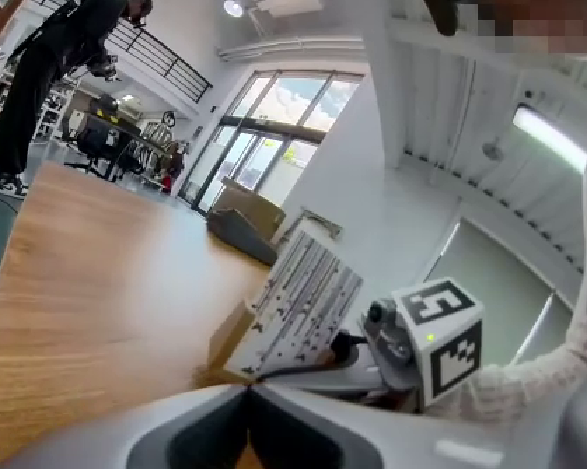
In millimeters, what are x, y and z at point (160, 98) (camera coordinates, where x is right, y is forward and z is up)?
(-3218, 4596, 3802)

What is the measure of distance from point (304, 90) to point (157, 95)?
3.65 m

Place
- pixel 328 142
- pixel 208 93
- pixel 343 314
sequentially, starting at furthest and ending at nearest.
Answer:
pixel 208 93 > pixel 328 142 > pixel 343 314

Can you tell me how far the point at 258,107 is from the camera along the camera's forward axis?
16.135ft

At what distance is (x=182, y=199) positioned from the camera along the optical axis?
4.79 meters

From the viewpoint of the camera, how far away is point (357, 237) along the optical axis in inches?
119.58

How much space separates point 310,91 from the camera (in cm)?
453.2

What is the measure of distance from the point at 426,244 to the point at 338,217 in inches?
49.28

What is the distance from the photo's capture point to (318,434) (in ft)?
0.17

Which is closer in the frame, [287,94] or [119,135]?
[119,135]

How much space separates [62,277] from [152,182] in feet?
16.92

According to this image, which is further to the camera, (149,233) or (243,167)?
(243,167)

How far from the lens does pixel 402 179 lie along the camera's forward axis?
3.06 metres

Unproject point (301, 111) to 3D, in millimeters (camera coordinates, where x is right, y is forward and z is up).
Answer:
(261, 4451, 2633)

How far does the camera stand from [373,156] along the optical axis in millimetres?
3305

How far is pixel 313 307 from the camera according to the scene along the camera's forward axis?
0.17m

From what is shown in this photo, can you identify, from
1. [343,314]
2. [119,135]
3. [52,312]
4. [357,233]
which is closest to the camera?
[52,312]

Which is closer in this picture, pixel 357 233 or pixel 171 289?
pixel 171 289

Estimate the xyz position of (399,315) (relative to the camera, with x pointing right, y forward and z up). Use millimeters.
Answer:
(95, 172, -66)

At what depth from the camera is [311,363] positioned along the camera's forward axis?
0.548ft

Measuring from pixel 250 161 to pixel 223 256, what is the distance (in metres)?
4.41

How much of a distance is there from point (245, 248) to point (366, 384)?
76.0 centimetres

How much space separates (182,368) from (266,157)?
184.44 inches
